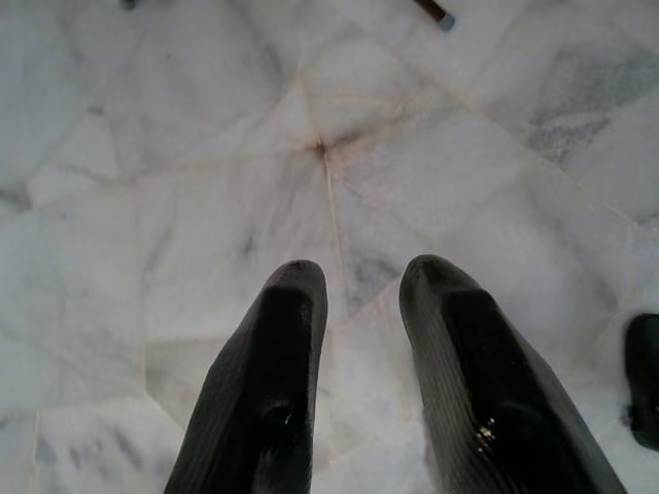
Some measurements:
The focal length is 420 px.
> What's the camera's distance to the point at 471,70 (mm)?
730 millimetres
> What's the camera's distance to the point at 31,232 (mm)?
849 millimetres
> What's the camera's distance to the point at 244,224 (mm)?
763 millimetres
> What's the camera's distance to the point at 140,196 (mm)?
820 millimetres
